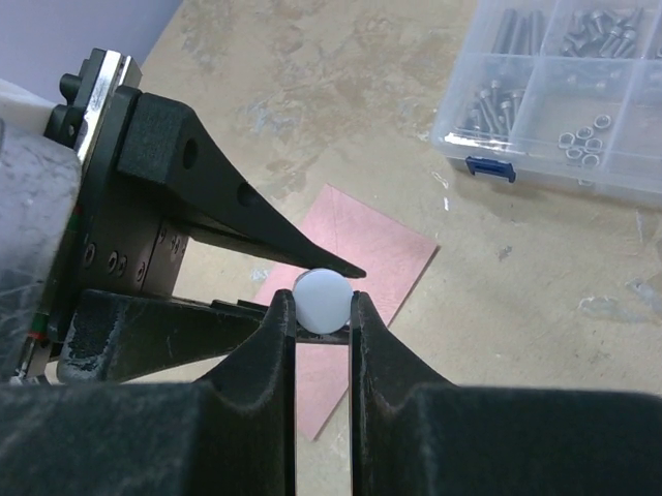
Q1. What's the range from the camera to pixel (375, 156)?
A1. 351 mm

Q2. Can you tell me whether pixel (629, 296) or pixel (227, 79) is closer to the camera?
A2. pixel (629, 296)

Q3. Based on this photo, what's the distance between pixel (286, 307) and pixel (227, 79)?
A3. 383 mm

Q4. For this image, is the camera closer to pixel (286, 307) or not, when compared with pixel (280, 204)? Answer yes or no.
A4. yes

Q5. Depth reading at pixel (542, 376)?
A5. 261 mm

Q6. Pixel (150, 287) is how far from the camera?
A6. 147 mm

